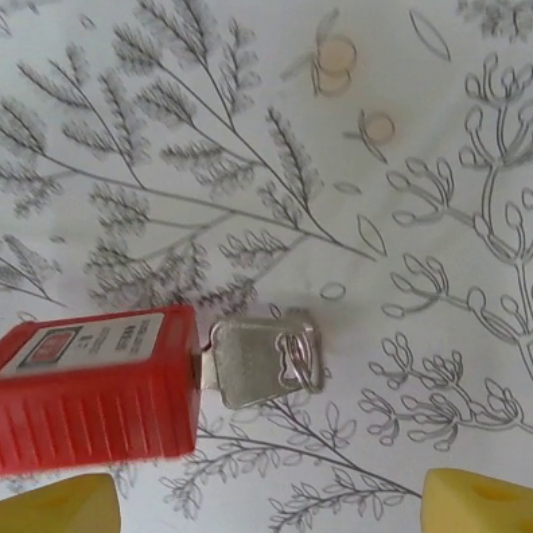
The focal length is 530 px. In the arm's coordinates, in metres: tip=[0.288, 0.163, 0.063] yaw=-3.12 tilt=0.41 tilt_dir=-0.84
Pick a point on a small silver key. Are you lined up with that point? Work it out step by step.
Small silver key: at (261, 358)
Spot straight below the gripper: (319, 403)
Error right in the picture ≈ -0.016 m
Error up in the picture ≈ 0.011 m
Picture right, in the arm's axes = (cos(yaw), sin(yaw)) = (cos(-3.12), sin(-3.12)) = (-1.000, -0.022)
Picture up, in the arm's axes = (-sin(yaw), cos(yaw)) = (0.022, -1.000)
Move = error right × picture right + error up × picture up = -0.016 × (-1.000, -0.022) + 0.011 × (0.022, -1.000) = (0.016, -0.011) m
Target = tip + move = (0.288, 0.163) + (0.016, -0.011) = (0.304, 0.152) m
Length of the move = √(0.016² + (-0.011)²) = 0.019 m
Lined up (within 0.02 m)? 0.019 < 0.02, so yes
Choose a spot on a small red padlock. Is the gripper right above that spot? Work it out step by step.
Small red padlock: at (73, 392)
Spot straight below the gripper: (319, 403)
Error right in the picture ≈ -0.037 m
Error up in the picture ≈ 0.018 m
Picture right, in the arm's axes = (cos(yaw), sin(yaw)) = (cos(-3.12), sin(-3.12)) = (-1.000, -0.022)
Picture up, in the arm's axes = (-sin(yaw), cos(yaw)) = (0.022, -1.000)
Move = error right × picture right + error up × picture up = -0.037 × (-1.000, -0.022) + 0.018 × (0.022, -1.000) = (0.037, -0.017) m
Target = tip + move = (0.288, 0.163) + (0.037, -0.017) = (0.325, 0.146) m
Length of the move = √(0.037² + (-0.017)²) = 0.041 m
Lined up (within 0.02 m)? 0.041 ≥ 0.02, so no
